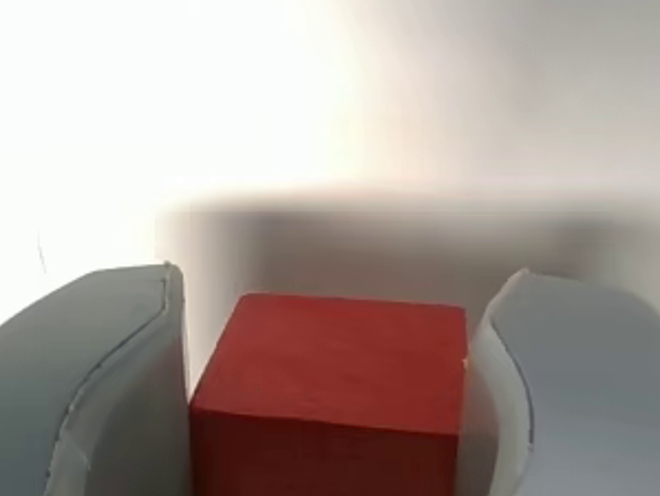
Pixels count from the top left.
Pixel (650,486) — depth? 7.4 cm
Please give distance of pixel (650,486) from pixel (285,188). 10.9 cm
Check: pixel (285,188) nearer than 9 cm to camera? no
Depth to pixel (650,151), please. 16.3 cm
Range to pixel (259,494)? 12.3 cm
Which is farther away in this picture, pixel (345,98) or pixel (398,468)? pixel (345,98)
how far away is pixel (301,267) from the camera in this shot 18.0 cm
